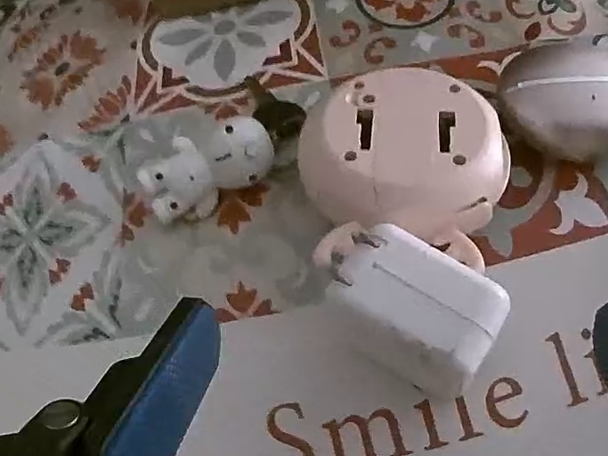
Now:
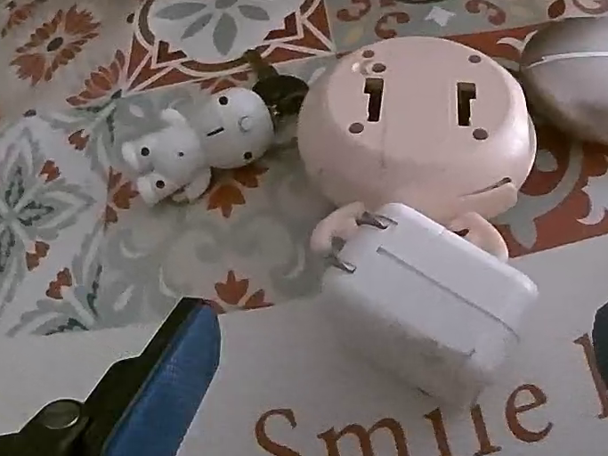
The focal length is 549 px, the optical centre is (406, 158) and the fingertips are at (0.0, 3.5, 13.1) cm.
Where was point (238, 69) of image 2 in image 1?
[238, 94]
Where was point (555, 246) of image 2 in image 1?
[529, 254]
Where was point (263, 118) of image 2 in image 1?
[265, 144]
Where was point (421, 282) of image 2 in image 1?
[411, 293]
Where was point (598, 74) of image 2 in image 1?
[568, 98]
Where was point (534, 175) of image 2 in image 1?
[510, 191]
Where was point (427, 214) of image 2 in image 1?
[414, 233]
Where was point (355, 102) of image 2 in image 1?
[349, 132]
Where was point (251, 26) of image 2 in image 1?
[249, 52]
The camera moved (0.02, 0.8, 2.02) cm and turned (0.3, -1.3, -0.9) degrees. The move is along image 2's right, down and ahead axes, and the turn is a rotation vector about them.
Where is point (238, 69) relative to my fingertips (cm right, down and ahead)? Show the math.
In image 1: (238, 94)
Lens distortion: small
Corrected for the turn = (238, 94) rotated by (-0.3, 1.3, 0.9) degrees = (253, 95)
Parallax in y = 95 - 69 = 26 px
Pixels from centre = 95 - 158 = -63 px
Depth = (focal length * move down - pixels from centre * move ahead) / parallax = (549 * 0.8 - (-63) * 2.02) / 26 = (439.2 - (-127.26)) / 26 = 566.46 / 26 = 21.8 cm
Right of the camera: about -7.0 cm
Down from the camera: about -3.7 cm
Offset = (right, down, depth) - fingertips = (-7.0, -3.7, 21.8) - (0.0, 3.5, 13.1) = (-7.0, -7.2, 8.7) cm
Between the fingers? no
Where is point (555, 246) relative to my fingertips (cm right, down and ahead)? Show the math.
In image 1: (529, 254)
Lens distortion: too large to triangulate
Depth: about 16.4 cm
Right of the camera: about 4.6 cm
Down from the camera: about 2.7 cm
Offset = (right, down, depth) - fingertips = (4.6, 2.7, 16.4) - (0.0, 3.5, 13.1) = (4.6, -0.8, 3.3) cm
Between the fingers? no
